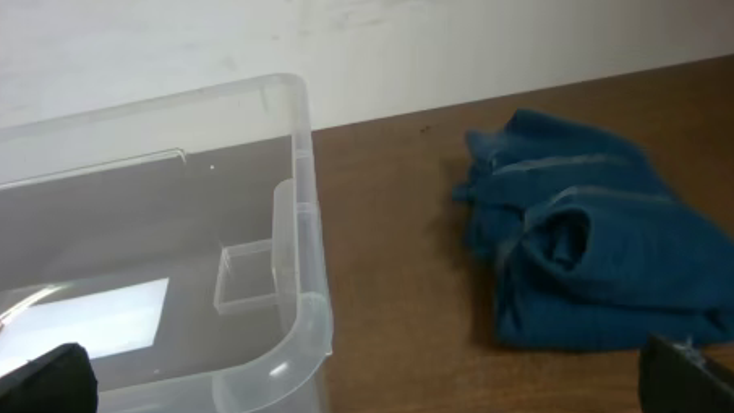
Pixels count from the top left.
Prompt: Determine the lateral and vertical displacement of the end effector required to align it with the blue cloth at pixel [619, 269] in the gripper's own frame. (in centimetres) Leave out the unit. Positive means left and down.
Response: (-13.9, 8.1)

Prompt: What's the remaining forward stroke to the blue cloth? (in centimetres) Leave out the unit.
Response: 15.2

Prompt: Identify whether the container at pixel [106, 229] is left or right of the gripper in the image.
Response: left

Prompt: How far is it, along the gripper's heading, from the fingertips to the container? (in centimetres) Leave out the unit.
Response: 29.1

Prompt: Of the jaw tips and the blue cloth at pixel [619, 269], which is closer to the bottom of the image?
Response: the jaw tips

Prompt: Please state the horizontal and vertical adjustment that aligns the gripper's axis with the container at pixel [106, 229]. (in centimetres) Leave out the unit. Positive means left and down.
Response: (19.2, 13.9)

